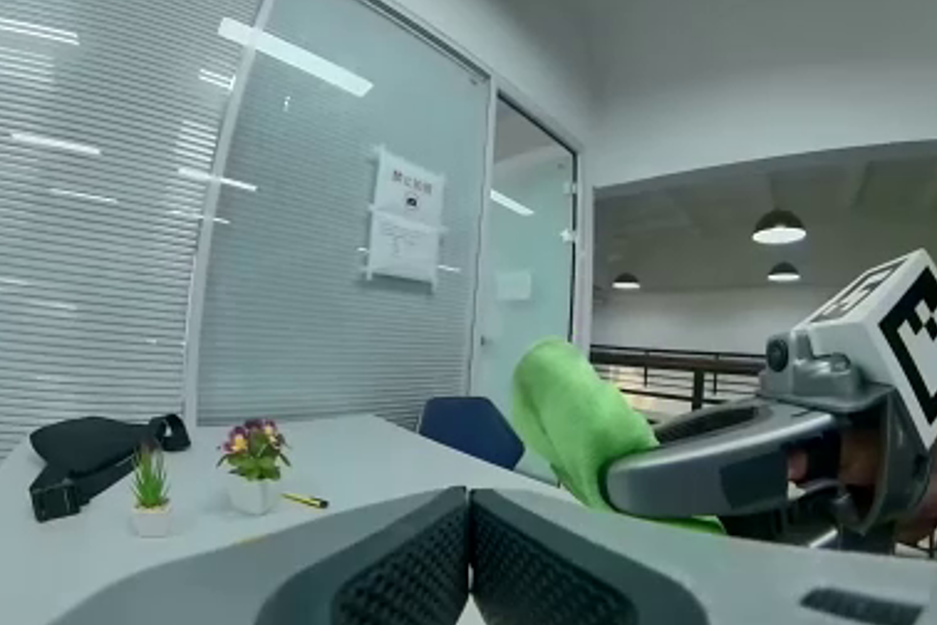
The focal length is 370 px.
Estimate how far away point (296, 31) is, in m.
1.066
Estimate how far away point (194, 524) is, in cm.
44.7
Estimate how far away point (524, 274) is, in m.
2.029
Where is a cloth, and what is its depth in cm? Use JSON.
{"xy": [583, 422], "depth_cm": 15.9}
